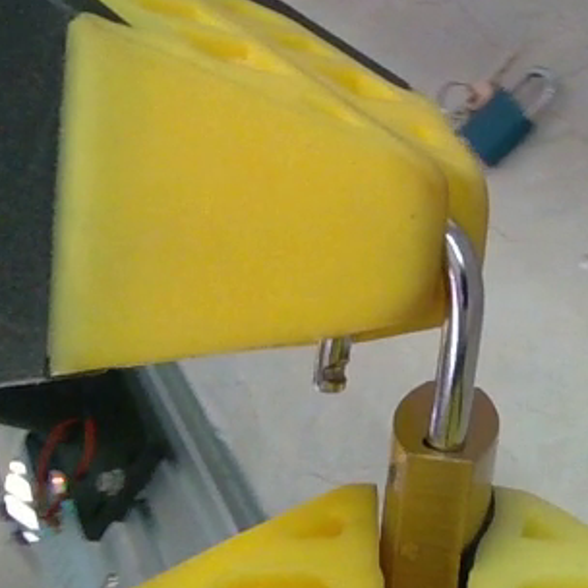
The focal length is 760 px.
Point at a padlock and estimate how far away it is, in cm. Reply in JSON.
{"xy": [445, 428], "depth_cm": 7.6}
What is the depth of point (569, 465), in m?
0.238
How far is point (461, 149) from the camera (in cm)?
8.5
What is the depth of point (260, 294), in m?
0.071
